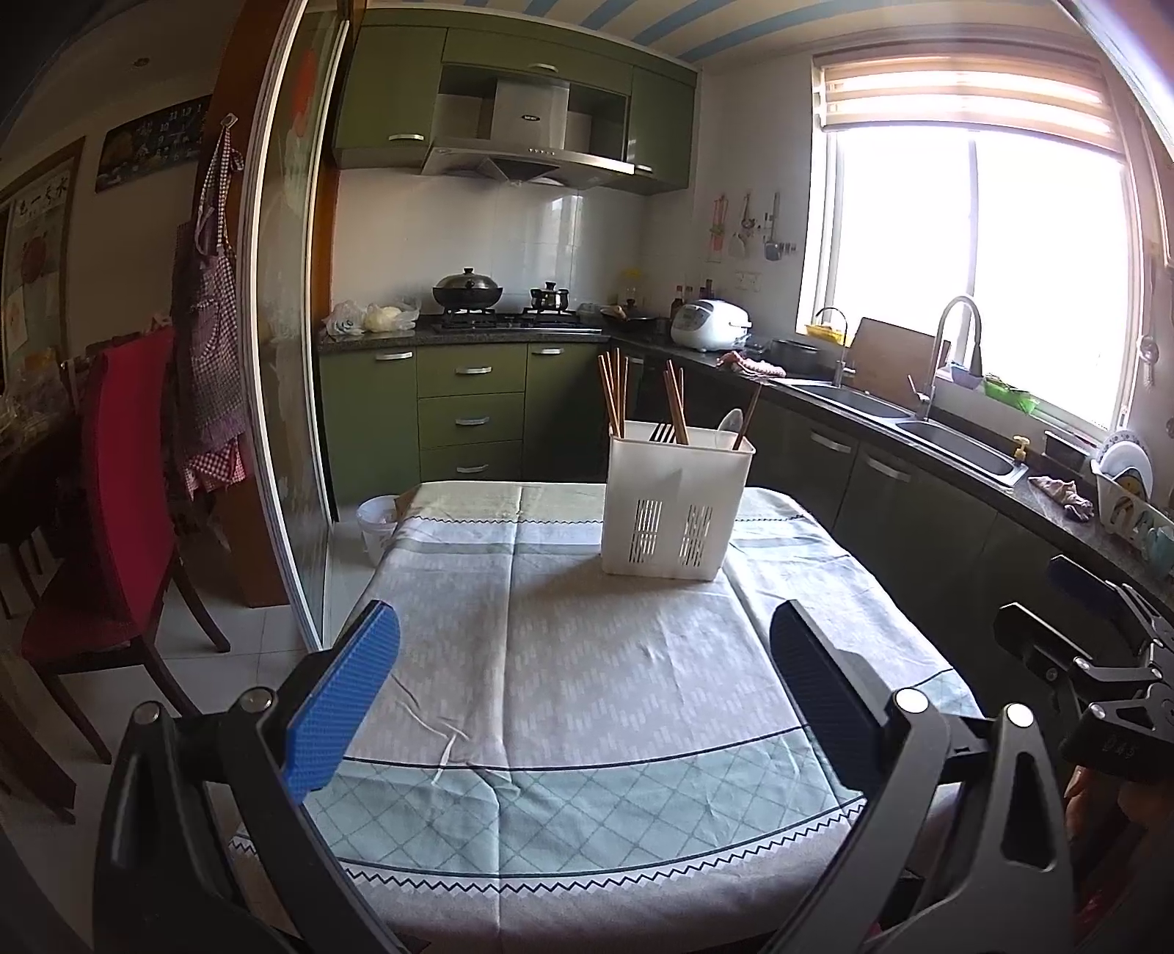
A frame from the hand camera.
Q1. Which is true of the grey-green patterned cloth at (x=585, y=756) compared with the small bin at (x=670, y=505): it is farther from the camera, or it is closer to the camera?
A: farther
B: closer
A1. B

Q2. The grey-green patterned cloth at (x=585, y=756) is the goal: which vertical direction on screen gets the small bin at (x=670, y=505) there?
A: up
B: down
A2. B

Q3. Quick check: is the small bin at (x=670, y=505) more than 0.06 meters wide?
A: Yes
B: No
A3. A

